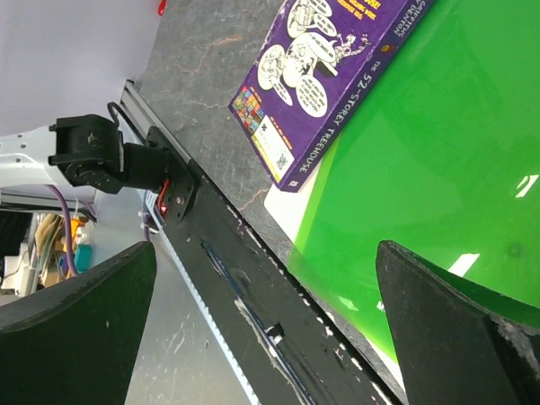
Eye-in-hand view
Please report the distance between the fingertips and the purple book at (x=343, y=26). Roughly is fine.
9 inches
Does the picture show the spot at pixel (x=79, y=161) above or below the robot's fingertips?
above
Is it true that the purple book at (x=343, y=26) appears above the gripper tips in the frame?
yes
